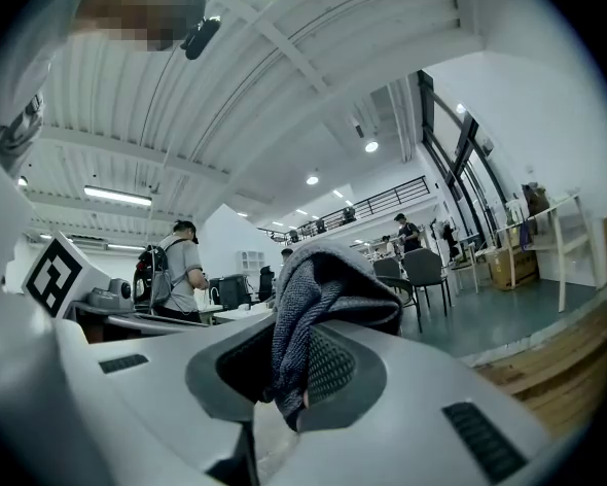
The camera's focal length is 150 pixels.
Question: Now determine: the cloth at 310,315 or the spot at 203,169, which is farther from the camera?
Answer: The farther one is the spot at 203,169.

Question: In this image, is the spot at 229,140 over 3.2 meters away from the camera? Return a boolean.
Answer: False

Question: Verify: the spot at 389,137 has smaller depth from the camera than the spot at 419,277. Return a boolean.
Answer: False

Question: For this image, determine the depth of the spot at 368,151. Use metres.
Answer: The spot at 368,151 sits about 5.36 meters away.

Question: which of the spot at 360,310 and the spot at 367,195 does the camera see from farther away
Answer: The spot at 367,195, it's more distant.

Question: distance the spot at 229,140 and the spot at 360,310
Use metres.
Answer: It's about 2.37 meters.

